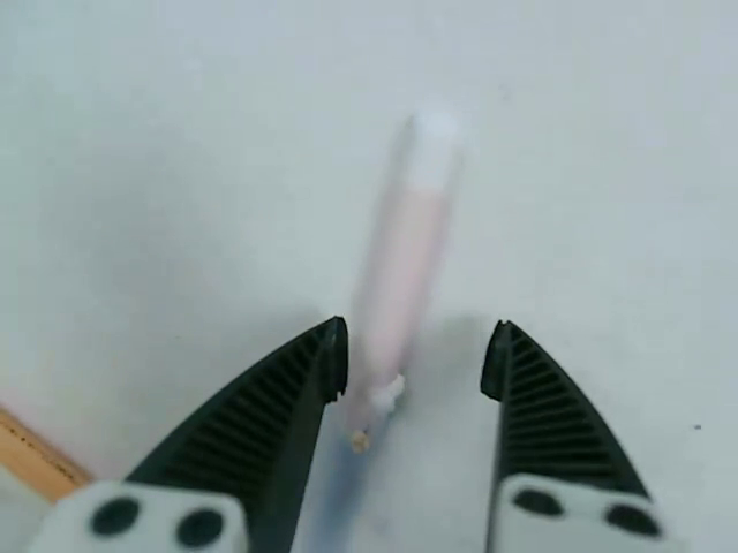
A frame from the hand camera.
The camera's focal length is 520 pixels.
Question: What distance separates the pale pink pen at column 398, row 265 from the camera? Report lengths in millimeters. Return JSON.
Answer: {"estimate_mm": 144}

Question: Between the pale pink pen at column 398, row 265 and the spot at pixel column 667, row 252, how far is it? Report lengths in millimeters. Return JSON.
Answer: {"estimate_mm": 70}

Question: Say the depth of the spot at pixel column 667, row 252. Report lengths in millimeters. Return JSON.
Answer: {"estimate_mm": 136}

